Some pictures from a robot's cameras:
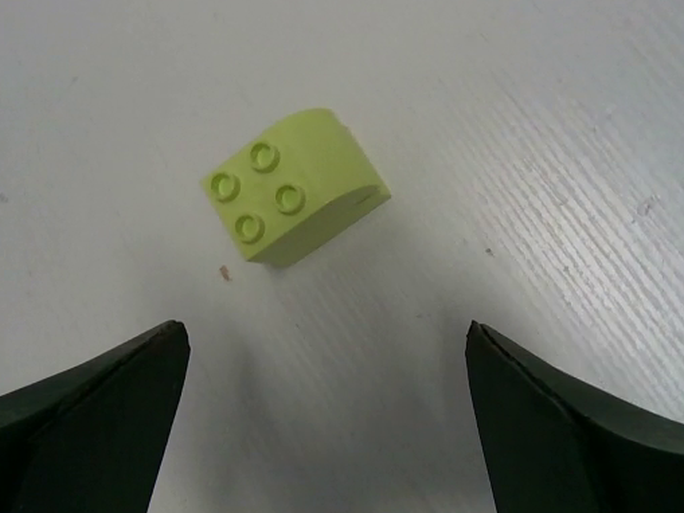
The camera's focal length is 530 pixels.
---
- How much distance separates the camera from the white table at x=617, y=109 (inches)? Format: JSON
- {"estimate_in": 6.8}
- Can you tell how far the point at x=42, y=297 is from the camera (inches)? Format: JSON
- {"estimate_in": 9.3}
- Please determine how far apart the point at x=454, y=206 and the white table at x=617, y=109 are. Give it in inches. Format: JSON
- {"estimate_in": 2.4}
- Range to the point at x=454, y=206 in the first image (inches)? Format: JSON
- {"estimate_in": 7.3}
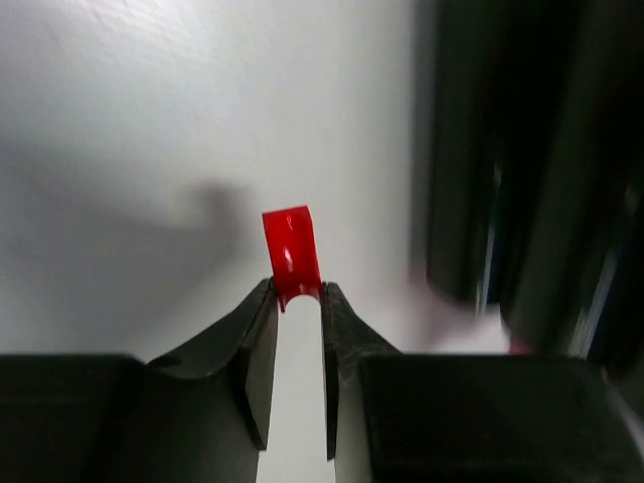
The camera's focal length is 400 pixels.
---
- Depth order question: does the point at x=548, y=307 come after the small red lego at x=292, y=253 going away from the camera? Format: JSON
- {"estimate": true}
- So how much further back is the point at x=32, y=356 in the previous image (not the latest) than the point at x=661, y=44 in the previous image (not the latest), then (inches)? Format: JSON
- {"estimate_in": 2.6}
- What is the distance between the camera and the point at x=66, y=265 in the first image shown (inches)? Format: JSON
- {"estimate_in": 9.2}
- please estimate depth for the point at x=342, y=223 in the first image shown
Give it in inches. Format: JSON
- {"estimate_in": 7.4}
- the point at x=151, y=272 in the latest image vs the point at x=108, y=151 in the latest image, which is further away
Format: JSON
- {"estimate": "point at x=151, y=272 in the latest image"}
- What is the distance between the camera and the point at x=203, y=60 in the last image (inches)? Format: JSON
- {"estimate_in": 5.6}
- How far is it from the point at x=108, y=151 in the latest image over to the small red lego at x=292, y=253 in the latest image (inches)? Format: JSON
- {"estimate_in": 2.9}
